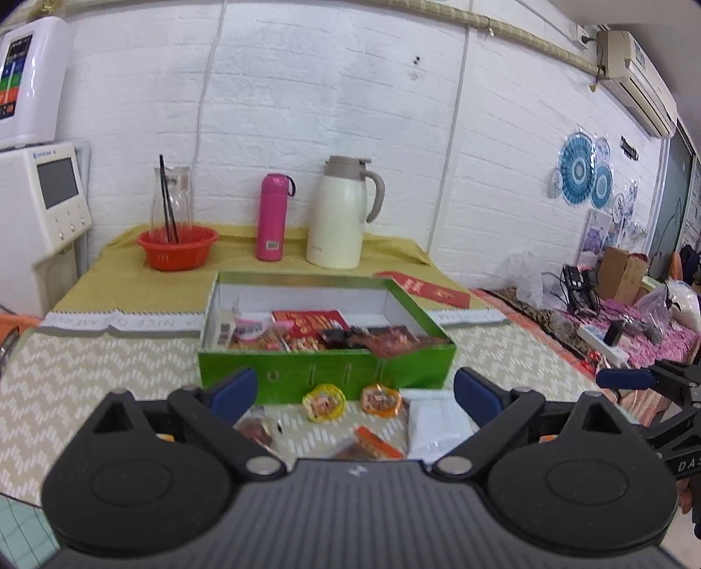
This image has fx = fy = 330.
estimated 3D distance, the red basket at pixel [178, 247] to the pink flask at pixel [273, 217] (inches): 9
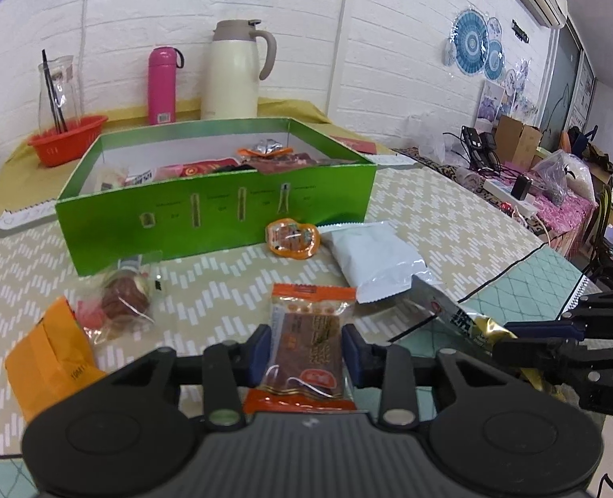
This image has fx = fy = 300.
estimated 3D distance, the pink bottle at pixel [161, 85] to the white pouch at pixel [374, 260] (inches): 23
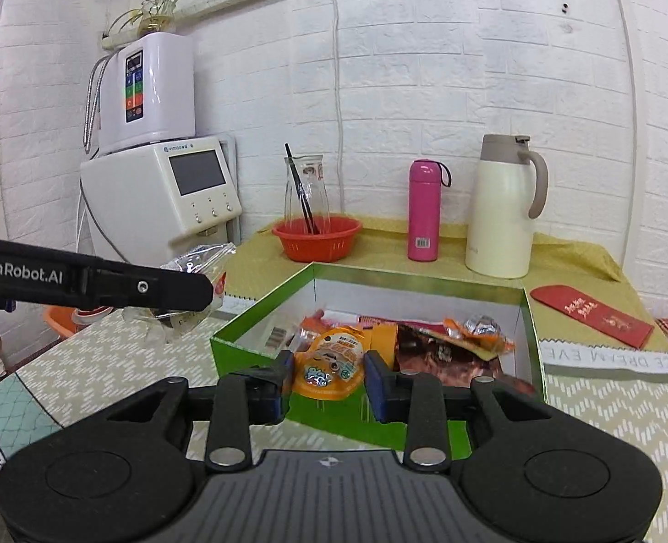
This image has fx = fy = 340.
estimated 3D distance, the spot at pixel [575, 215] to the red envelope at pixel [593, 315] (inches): 11
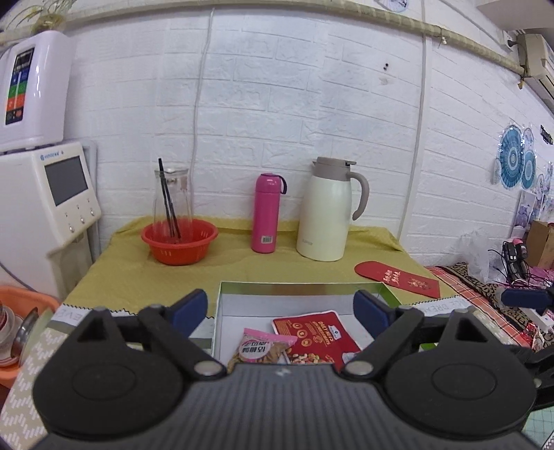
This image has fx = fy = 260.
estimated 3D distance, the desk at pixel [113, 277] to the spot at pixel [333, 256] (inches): 21
